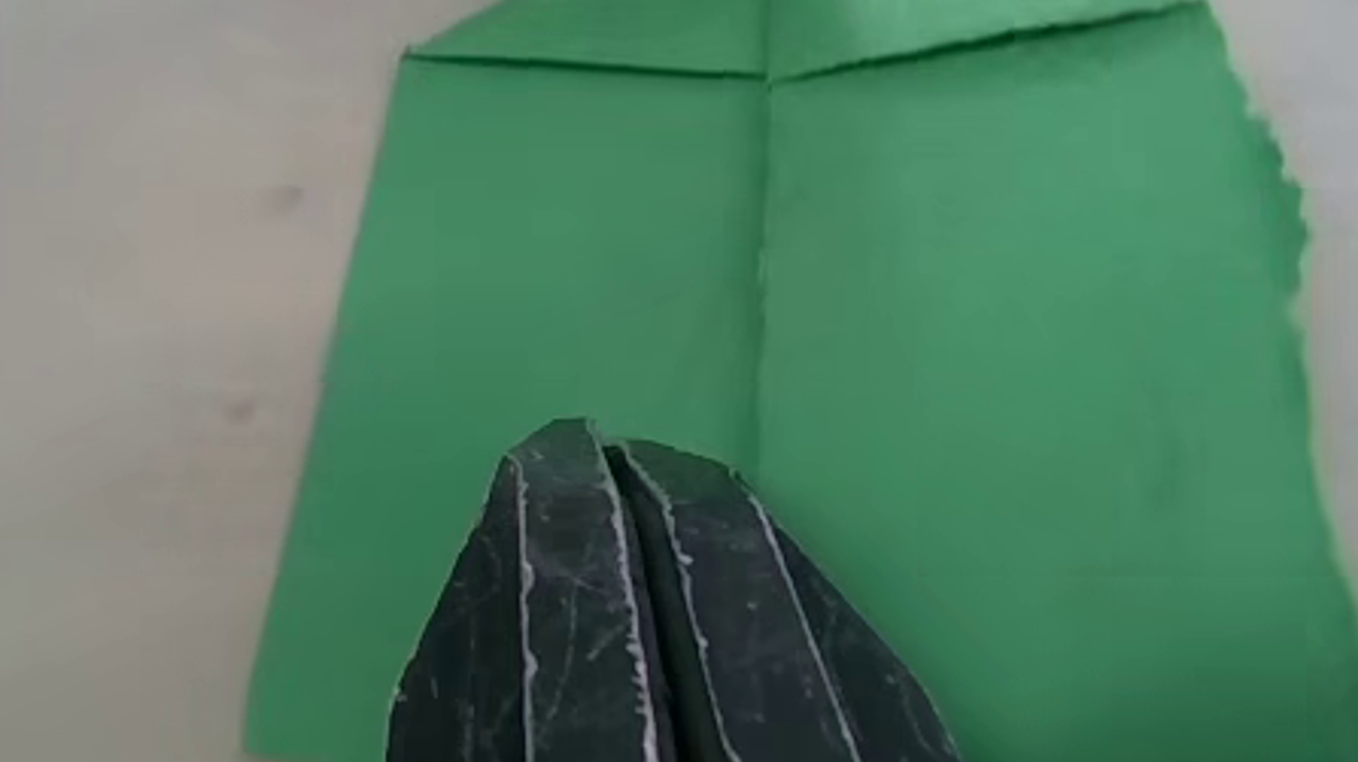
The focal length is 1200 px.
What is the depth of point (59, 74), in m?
0.141
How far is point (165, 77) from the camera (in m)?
0.138
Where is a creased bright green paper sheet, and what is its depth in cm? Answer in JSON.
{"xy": [1013, 399], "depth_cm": 10.0}
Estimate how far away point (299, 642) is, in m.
0.103
